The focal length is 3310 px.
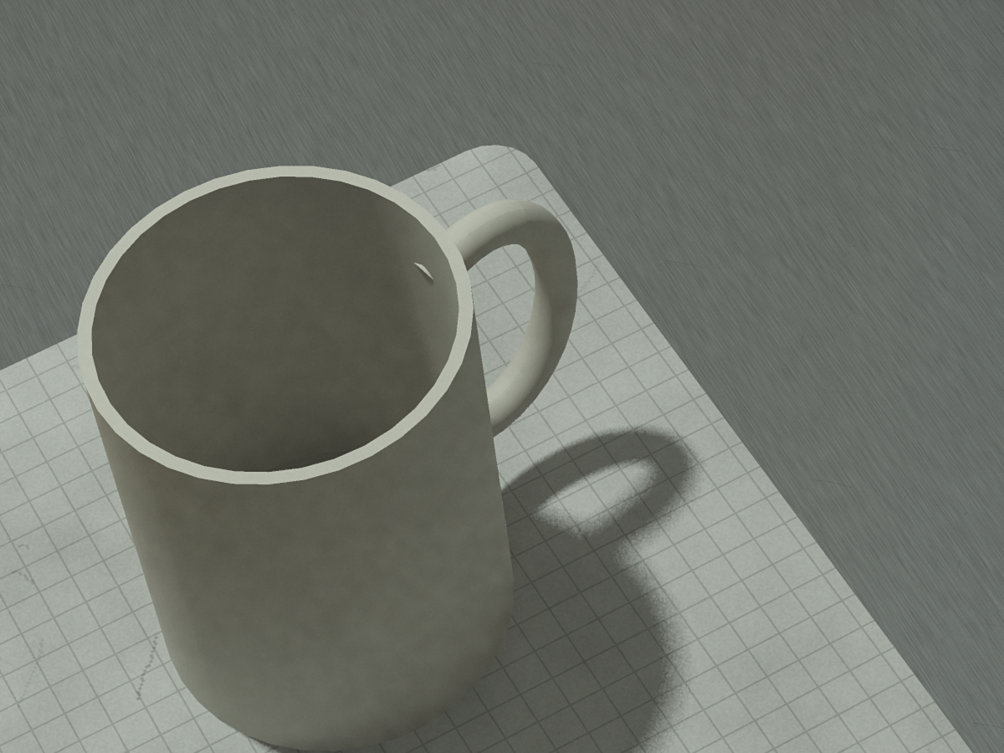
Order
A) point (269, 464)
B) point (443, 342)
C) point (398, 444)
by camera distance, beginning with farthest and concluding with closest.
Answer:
1. point (269, 464)
2. point (443, 342)
3. point (398, 444)

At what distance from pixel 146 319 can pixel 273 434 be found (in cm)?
7.1

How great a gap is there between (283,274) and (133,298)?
4.0 cm

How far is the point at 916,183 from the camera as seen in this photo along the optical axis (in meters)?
2.030

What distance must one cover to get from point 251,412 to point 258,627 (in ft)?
0.258

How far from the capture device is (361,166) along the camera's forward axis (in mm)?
2074

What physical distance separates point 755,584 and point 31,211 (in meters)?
1.361

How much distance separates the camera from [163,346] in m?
0.736

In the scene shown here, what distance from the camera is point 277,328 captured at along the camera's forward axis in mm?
755

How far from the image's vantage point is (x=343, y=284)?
741 millimetres

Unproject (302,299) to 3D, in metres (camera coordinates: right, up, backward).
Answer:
(-0.045, 0.017, -0.748)

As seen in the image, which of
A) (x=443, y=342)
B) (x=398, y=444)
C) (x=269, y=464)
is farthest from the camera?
(x=269, y=464)

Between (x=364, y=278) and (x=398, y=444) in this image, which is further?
(x=364, y=278)

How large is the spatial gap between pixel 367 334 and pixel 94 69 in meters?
1.419

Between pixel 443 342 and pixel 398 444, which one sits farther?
pixel 443 342

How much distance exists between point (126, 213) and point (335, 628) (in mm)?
1380

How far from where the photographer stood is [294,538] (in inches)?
26.83

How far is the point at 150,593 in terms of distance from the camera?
0.748 meters

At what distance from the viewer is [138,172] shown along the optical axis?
2.086 meters

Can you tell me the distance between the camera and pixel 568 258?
745 mm

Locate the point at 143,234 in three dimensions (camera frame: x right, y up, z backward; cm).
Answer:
(-7.7, 3.0, -70.7)

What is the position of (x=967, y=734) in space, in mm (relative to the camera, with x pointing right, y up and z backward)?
(253, -195, -1801)

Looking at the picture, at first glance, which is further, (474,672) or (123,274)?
(474,672)
